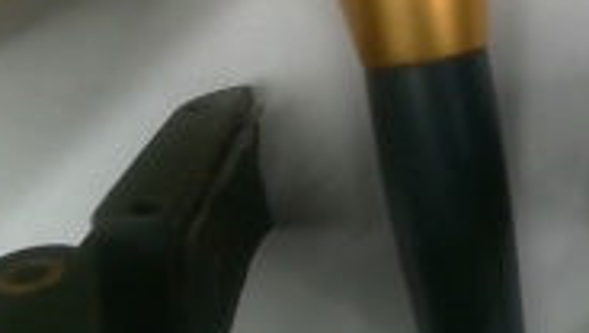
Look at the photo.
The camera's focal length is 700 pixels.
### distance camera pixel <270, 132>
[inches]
About 4.2 inches

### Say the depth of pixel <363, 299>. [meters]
About 0.109 meters

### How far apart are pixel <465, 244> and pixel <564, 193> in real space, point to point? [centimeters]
About 2.4 centimeters

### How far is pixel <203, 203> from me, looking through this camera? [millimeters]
About 73 millimeters

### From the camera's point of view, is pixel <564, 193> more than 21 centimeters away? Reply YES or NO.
NO

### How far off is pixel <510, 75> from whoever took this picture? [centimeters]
About 10.0 centimeters

